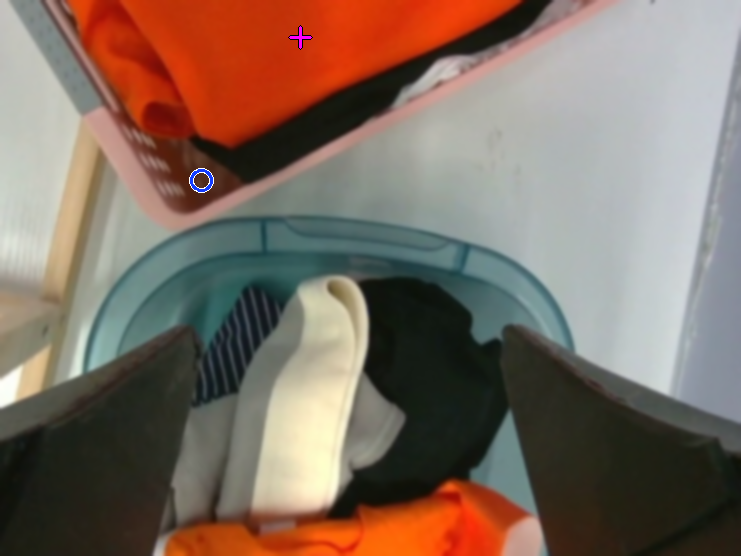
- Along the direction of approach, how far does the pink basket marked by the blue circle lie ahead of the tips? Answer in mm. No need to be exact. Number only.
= 143
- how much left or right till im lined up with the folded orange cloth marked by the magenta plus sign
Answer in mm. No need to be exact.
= left: 22
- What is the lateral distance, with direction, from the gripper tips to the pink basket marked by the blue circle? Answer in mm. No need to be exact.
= left: 81
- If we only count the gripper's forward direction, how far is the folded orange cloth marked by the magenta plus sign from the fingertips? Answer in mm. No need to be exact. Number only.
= 158
